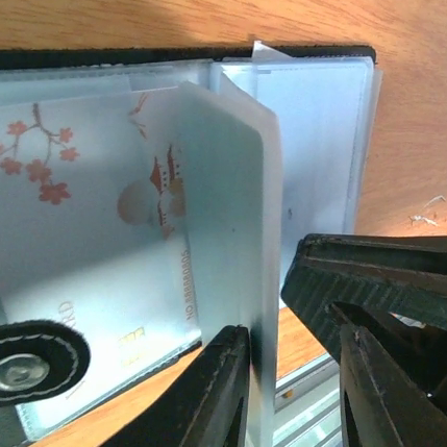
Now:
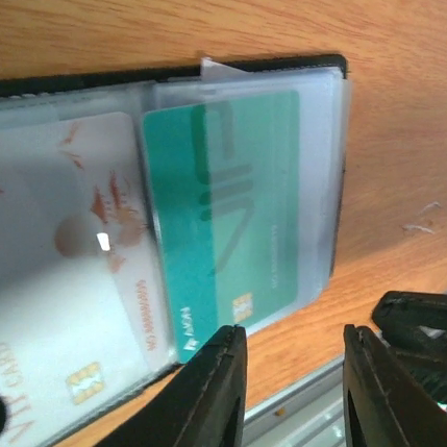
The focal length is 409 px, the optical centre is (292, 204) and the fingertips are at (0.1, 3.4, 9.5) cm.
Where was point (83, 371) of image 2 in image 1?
[132, 335]
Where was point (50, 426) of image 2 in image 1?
[99, 387]
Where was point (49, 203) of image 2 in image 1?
[116, 169]
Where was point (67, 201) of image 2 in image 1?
[131, 168]
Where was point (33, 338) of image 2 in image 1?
[93, 298]
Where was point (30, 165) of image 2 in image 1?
[104, 131]
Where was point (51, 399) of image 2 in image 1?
[103, 360]
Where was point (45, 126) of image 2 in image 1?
[119, 95]
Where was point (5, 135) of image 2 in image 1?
[86, 102]
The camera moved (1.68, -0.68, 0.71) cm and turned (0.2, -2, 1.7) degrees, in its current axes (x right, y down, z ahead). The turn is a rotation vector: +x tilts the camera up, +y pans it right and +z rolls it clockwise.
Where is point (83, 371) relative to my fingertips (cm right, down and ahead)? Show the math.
In image 1: (132, 335)
Lens distortion: small
Corrected for the turn = (132, 335) rotated by (-0.2, 2, -1.7) degrees = (152, 339)
Disparity in x = 152 - 83 = 69 px
Pixels from centre = 152 - 292 = -140 px
Depth = (focal length × move right - pixels from centre × move ahead) / disparity = (409 × 1.68 - (-140) × 0.71) / 69 = (687.12 - (-99.4)) / 69 = 786.52 / 69 = 11.4 cm
Right of the camera = (x - centre x) × depth / focal length = (83 - 292) × 11.4 / 409 = -5.8 cm
Down from the camera = (y - centre y) × depth / focal length = (371 - 204) × 11.4 / 409 = 4.7 cm
Offset = (right, down, depth) - fingertips = (-5.8, 4.7, 11.4) - (0.1, 3.4, 9.5) = (-5.9, 1.3, 1.9) cm
If I closed now, would that point be between the fingertips? no
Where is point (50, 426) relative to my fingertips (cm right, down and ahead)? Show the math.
In image 1: (99, 387)
Lens distortion: small
Corrected for the turn = (99, 387) rotated by (-0.2, 2, -1.7) degrees = (121, 391)
Disparity in x = 121 - 50 = 71 px
Pixels from centre = 121 - 292 = -171 px
Depth = (focal length × move right - pixels from centre × move ahead) / disparity = (409 × 1.68 - (-171) × 0.71) / 71 = (687.12 - (-121.41)) / 71 = 808.53 / 71 = 11.4 cm
Right of the camera = (x - centre x) × depth / focal length = (50 - 292) × 11.4 / 409 = -6.7 cm
Down from the camera = (y - centre y) × depth / focal length = (426 - 204) × 11.4 / 409 = 6.2 cm
Offset = (right, down, depth) - fingertips = (-6.7, 6.2, 11.4) - (0.1, 3.4, 9.5) = (-6.8, 2.8, 1.9) cm
If I closed now, would that point be between the fingertips? no
